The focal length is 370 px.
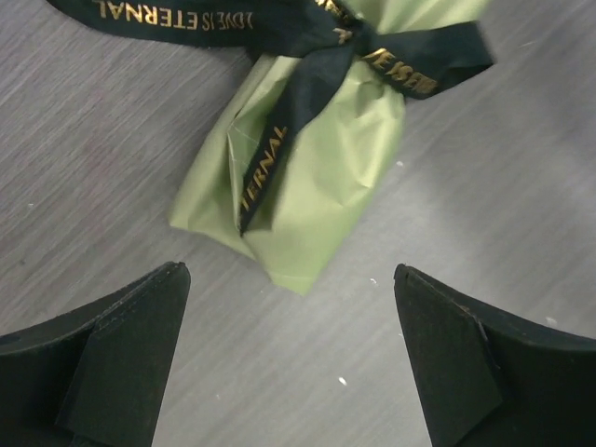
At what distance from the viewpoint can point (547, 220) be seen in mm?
296

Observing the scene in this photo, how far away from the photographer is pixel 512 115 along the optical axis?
0.277m

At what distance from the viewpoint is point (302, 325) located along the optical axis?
27.6 cm

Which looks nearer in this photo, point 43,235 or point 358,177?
point 358,177

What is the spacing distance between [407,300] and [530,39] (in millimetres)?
252

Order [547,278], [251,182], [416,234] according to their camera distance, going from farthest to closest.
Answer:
[547,278] → [416,234] → [251,182]

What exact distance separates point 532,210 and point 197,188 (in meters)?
0.260

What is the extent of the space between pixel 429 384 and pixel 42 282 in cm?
25.0

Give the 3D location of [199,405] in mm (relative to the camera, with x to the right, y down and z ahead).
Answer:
(-75, 136, 274)

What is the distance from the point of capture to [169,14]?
224 mm

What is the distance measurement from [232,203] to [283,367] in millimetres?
137

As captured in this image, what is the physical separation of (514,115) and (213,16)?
0.228 metres

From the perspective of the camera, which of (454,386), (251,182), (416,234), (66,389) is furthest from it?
(416,234)

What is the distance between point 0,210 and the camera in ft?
0.762

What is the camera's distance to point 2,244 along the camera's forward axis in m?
0.235

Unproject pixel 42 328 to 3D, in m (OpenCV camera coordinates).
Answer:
(-0.058, 0.023, 0.081)

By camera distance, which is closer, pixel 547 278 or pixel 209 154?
pixel 209 154

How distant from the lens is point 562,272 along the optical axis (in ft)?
1.003

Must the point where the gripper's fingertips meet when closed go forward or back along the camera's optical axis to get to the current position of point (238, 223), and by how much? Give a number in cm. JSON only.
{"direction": "forward", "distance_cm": 5.7}

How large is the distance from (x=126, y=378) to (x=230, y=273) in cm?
16.7

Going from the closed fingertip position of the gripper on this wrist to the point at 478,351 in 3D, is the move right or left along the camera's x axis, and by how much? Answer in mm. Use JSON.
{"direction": "right", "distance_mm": 44}

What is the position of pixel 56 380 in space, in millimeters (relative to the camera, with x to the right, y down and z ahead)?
(-45, 29, 67)

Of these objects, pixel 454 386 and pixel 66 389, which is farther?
pixel 454 386

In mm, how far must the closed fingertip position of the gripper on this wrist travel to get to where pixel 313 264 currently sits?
86

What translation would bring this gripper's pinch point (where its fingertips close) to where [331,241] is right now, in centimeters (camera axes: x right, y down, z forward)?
(2.4, -0.8, 7.8)

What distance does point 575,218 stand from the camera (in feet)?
0.984

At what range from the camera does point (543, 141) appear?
11.20 inches
